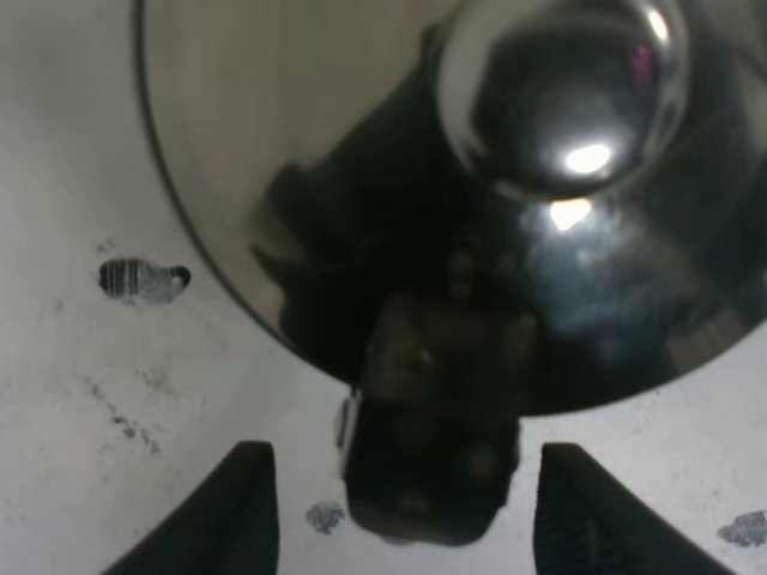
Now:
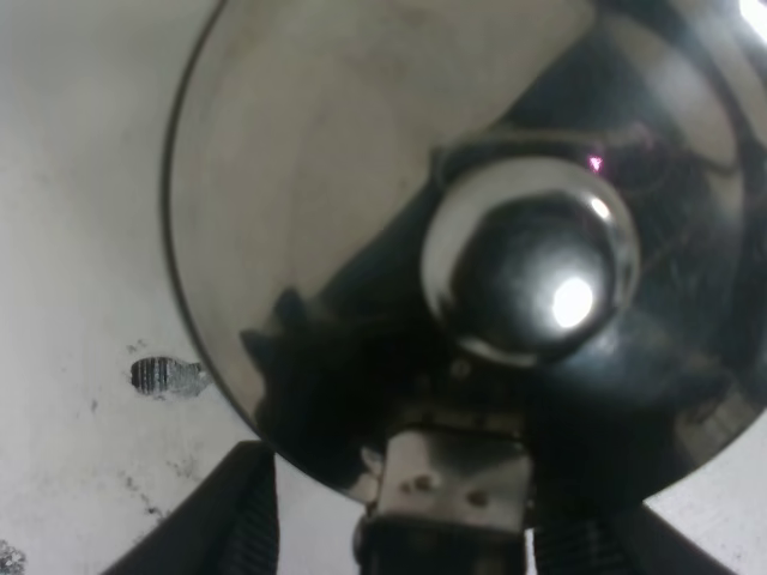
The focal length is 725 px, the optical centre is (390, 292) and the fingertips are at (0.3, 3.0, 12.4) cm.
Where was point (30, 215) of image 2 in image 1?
out of view
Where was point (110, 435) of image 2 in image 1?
[76, 340]
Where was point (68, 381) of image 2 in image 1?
[37, 282]
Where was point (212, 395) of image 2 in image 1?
[187, 303]
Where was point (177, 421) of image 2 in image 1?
[148, 328]
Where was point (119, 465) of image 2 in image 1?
[85, 372]
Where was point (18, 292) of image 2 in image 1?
out of view
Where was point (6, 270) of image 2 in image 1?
out of view
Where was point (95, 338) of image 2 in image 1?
[61, 235]
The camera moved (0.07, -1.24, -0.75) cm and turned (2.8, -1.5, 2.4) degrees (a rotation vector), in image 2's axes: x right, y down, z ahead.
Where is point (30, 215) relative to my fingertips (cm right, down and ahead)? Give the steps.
In image 1: out of view, so can't triangulate
Depth ≈ 17.1 cm
Right of the camera = (x - centre x) · depth / focal length = (30 - 390) · 17.1 / 725 = -8.5 cm
Down from the camera = (y - centre y) · depth / focal length = (215 - 292) · 17.1 / 725 = -1.8 cm
From the fingertips = (right, down, depth) - fingertips = (-8.5, -1.8, 17.1) - (0.3, 3.0, 12.4) = (-8.8, -4.8, 4.7) cm
Between the fingers? no
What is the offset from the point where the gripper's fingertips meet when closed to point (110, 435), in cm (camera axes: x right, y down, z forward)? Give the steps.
In image 1: (76, 340)
Lens distortion: small
With the camera's turn undone = (76, 340) rotated by (-2.8, 1.5, -2.4) degrees = (100, 388)
Parallax in y = 388 - 435 = -47 px
Pixels from centre = 388 - 292 = 96 px
Depth = (focal length · move down - pixels from centre · move ahead) / parallax = (725 · (-1.24) - 96 · (-0.75)) / (-47) = (-899 - (-72)) / (-47) = -827 / (-47) = 17.6 cm
Right of the camera = (x - centre x) · depth / focal length = (110 - 390) · 17.6 / 725 = -6.8 cm
Down from the camera = (y - centre y) · depth / focal length = (435 - 292) · 17.6 / 725 = 3.5 cm
From the fingertips = (right, down, depth) - fingertips = (-6.8, 3.5, 17.6) - (0.3, 3.0, 12.4) = (-7.1, 0.5, 5.2) cm
Between the fingers? no
